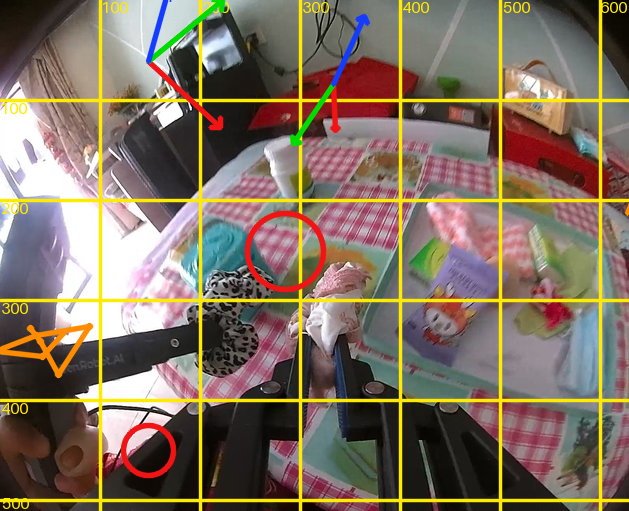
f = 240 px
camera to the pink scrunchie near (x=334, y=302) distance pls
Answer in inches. 4.8 inches
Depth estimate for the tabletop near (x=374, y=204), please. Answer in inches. 13.1 inches
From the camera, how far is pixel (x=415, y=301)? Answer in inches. 9.0 inches
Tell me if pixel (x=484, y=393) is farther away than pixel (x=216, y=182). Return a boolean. false
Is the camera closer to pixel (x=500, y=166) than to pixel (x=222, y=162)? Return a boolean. true
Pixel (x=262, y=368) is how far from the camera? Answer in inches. 9.2 inches
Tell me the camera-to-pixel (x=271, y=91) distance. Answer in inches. 30.4 inches
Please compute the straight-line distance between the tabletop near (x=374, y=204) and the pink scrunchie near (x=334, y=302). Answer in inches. 9.9 inches
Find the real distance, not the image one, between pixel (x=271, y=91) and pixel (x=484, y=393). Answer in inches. 44.3 inches
